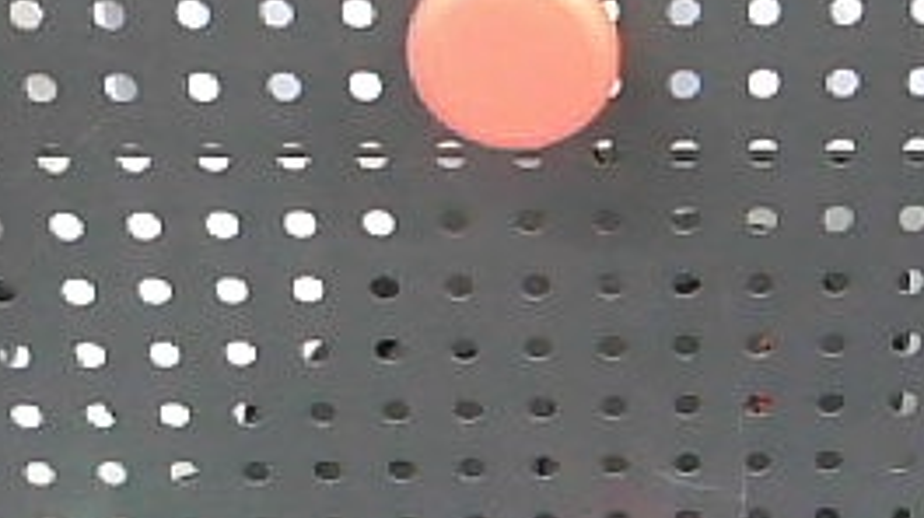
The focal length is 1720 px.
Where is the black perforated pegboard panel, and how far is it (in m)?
(477, 124), 0.319 m
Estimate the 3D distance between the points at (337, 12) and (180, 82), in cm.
3.6
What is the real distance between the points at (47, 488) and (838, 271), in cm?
18.4
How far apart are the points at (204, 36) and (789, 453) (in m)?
0.154
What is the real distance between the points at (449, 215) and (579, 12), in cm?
6.5
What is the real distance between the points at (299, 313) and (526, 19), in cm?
9.5
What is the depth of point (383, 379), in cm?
37.0
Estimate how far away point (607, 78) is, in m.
0.316
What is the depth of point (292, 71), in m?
0.338
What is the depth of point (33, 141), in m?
0.345
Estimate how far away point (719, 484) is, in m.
0.386
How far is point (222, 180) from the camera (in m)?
0.348
